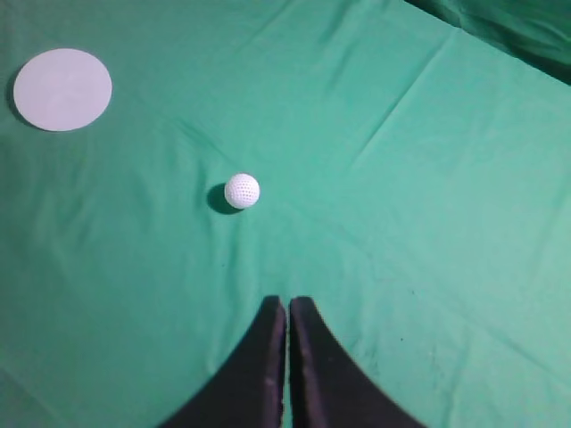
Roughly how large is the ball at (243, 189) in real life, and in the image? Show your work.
Real span ≈ 3.9 cm
Endpoints: (229, 203), (254, 179)
Span in the image = sqrt((254 - 229)^2 + (203 - 179)^2) = 35 px
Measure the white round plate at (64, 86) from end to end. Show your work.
Real span ≈ 12.5 cm
Endpoints: (13, 89), (111, 89)
Span in the image = 111 - 13 = 98 px
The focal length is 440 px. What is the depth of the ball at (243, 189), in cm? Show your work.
Distance = focal length * real span / span in the image = 440 * 3.9 / 35 = 49.0 cm
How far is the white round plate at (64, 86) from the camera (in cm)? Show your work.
Distance = focal length * real span / span in the image = 440 * 12.5 / 98 = 56.1 cm
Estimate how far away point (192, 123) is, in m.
0.570
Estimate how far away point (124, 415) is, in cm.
42.4
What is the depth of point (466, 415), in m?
0.426
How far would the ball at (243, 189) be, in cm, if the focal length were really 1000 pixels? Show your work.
Distance = focal length * real span / span in the image = 1000 * 3.9 / 35 = 111.4 cm
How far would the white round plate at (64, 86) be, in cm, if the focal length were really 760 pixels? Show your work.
Distance = focal length * real span / span in the image = 760 * 12.5 / 98 = 96.9 cm
